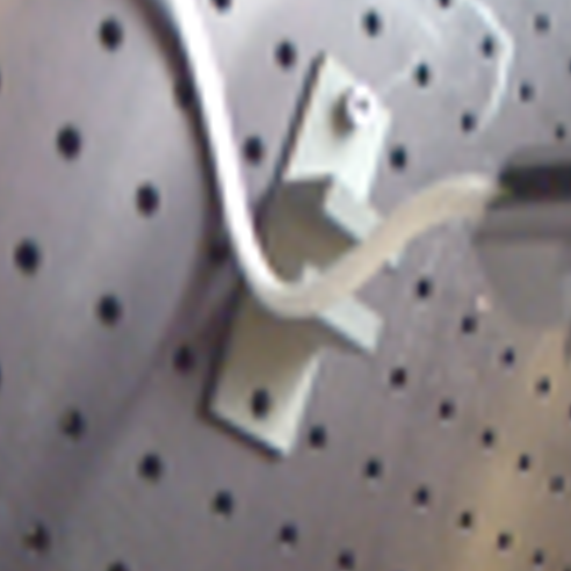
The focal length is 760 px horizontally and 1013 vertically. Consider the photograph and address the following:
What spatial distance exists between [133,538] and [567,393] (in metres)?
0.187

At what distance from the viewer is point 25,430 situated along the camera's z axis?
183mm

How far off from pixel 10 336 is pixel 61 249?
21mm

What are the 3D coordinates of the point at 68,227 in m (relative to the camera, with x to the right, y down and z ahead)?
(-0.055, -0.011, 0.187)

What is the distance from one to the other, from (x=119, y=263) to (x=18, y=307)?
28mm

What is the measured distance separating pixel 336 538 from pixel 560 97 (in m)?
0.159

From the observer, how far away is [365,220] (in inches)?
7.91

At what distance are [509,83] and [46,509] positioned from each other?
0.195m

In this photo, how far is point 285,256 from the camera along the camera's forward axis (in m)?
0.215

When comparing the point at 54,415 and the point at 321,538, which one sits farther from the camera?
the point at 321,538

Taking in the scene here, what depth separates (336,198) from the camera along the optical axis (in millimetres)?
196

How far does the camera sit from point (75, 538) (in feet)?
0.626

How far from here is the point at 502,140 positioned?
27.0 centimetres

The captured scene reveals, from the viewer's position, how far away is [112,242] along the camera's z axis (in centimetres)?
19.3

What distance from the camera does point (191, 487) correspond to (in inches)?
8.20

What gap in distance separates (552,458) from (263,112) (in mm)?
166

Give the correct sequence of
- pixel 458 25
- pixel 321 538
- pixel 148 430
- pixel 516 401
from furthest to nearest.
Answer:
pixel 516 401
pixel 458 25
pixel 321 538
pixel 148 430

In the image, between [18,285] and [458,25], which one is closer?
[18,285]

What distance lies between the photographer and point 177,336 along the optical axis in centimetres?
20.4

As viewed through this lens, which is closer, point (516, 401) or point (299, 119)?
point (299, 119)

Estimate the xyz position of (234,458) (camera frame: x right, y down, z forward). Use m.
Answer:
(-0.015, 0.037, 0.215)

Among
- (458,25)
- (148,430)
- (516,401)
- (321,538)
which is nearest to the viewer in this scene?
(148,430)

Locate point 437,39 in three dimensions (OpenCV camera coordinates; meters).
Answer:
(0.051, -0.063, 0.251)
